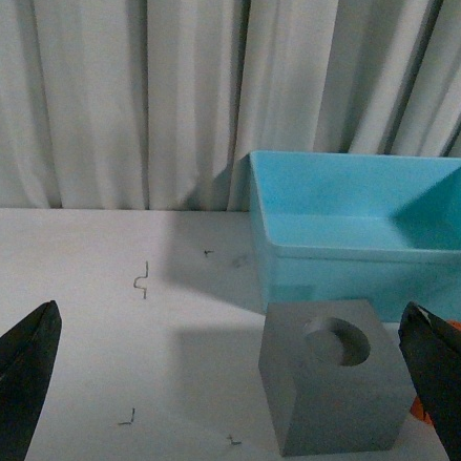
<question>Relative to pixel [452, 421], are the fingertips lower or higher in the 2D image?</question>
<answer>Higher</answer>
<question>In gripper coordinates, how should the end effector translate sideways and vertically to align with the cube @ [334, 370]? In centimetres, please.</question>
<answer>Right: 10.1 centimetres; down: 17.7 centimetres</answer>
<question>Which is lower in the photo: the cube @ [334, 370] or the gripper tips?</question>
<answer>The cube @ [334, 370]</answer>
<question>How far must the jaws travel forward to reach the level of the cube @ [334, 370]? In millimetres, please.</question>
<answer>129 millimetres</answer>
